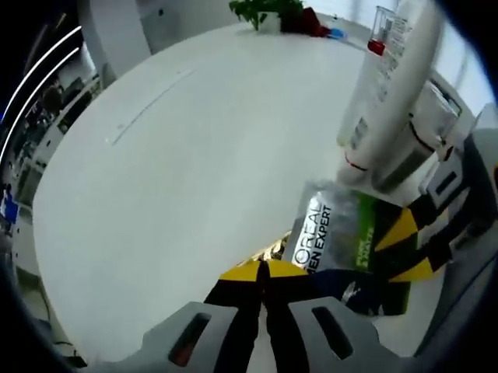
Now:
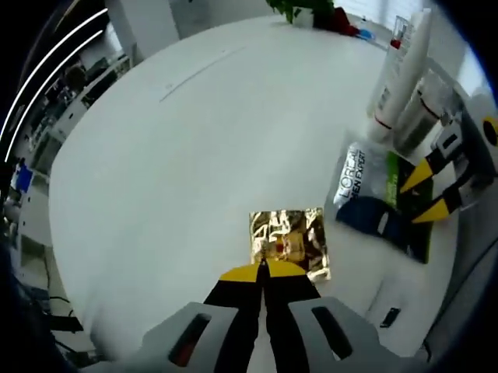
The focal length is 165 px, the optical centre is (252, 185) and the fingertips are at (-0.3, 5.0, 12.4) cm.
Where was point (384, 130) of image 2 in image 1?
[358, 171]
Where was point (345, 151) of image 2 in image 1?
[305, 209]
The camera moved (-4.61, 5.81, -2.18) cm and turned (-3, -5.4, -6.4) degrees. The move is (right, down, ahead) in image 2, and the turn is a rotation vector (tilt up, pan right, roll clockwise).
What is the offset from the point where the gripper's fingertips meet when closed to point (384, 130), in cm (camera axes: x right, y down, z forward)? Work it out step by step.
Same point in image 1: (358, 171)
Lens distortion: too large to triangulate
Depth ≈ 14.0 cm
Right of the camera ≈ 15.5 cm
Down from the camera ≈ -6.5 cm
Offset = (right, down, depth) − fingertips = (15.5, -6.5, 14.0) − (-0.3, 5.0, 12.4) = (15.8, -11.5, 1.6) cm
If I closed now, would that point be between the fingertips? no
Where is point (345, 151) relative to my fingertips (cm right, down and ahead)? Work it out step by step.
Same point in image 1: (305, 209)
Lens distortion: too large to triangulate
Depth ≈ 16.0 cm
Right of the camera ≈ 10.4 cm
Down from the camera ≈ -3.7 cm
Offset = (right, down, depth) − fingertips = (10.4, -3.7, 16.0) − (-0.3, 5.0, 12.4) = (10.7, -8.7, 3.6) cm
If I closed now, would that point be between the fingertips? no
